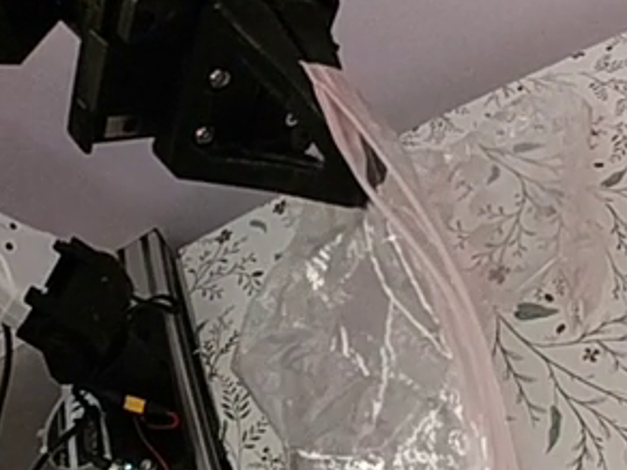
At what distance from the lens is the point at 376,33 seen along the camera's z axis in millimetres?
726

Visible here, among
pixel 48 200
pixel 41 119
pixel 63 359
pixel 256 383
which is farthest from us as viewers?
pixel 48 200

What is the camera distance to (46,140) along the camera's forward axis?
0.688 meters

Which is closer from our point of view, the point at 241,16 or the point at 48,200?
the point at 241,16

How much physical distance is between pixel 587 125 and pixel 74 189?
1.660 feet

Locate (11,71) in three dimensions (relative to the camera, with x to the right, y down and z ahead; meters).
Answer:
(-0.284, -0.155, 0.641)

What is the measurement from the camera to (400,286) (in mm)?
200

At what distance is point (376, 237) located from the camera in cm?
21.2

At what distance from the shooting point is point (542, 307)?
517 millimetres

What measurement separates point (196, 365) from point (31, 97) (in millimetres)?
300

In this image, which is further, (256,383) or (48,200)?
(48,200)

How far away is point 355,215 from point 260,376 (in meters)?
0.372

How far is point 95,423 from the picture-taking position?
1.936 feet

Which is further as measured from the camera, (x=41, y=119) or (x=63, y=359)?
(x=41, y=119)

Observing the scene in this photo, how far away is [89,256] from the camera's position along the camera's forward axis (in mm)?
530

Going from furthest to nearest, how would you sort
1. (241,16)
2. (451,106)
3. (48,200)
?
(451,106) → (48,200) → (241,16)

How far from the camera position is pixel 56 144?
2.279 feet

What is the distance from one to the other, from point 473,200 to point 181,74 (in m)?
0.427

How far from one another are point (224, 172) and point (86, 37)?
6.6cm

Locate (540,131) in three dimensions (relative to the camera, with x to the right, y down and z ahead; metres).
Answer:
(0.211, -0.099, 0.663)

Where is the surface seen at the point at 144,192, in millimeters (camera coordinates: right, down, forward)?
(-176, -46, 753)

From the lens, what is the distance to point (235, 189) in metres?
0.768
